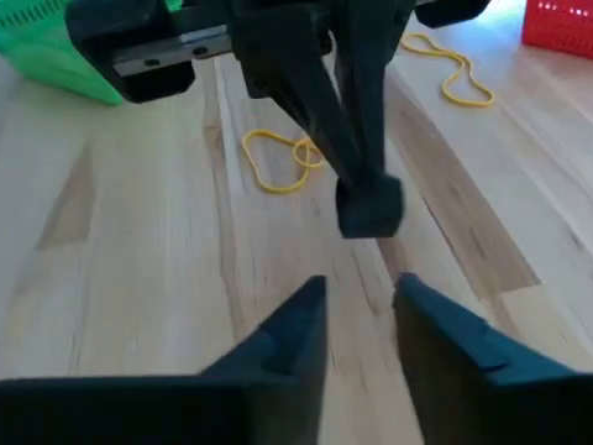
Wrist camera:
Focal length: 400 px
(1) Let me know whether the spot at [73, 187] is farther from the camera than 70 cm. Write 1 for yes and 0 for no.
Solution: 0
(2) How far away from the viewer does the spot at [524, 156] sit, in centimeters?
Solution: Around 30.1 cm.
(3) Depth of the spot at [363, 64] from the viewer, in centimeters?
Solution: Around 15.4 cm.
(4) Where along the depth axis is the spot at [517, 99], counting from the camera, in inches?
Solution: Around 13.8 in.
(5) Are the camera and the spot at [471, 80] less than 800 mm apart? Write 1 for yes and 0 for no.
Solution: 1
